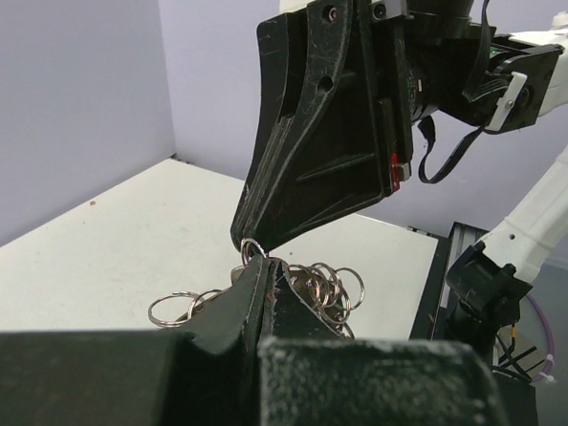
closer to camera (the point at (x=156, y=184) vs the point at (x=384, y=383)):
point at (x=384, y=383)
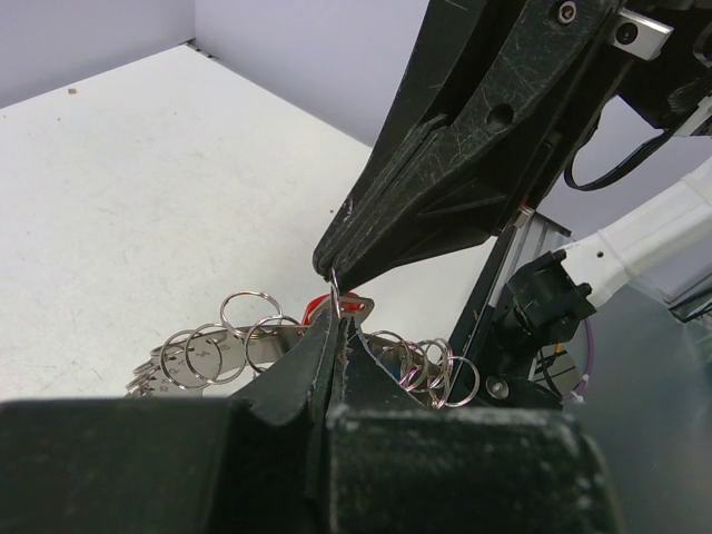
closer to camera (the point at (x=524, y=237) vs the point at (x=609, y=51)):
point at (x=609, y=51)
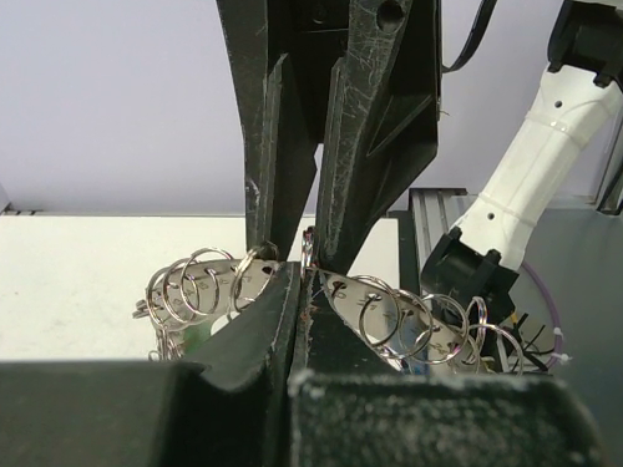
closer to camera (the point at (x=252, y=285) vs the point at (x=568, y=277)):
point at (x=252, y=285)
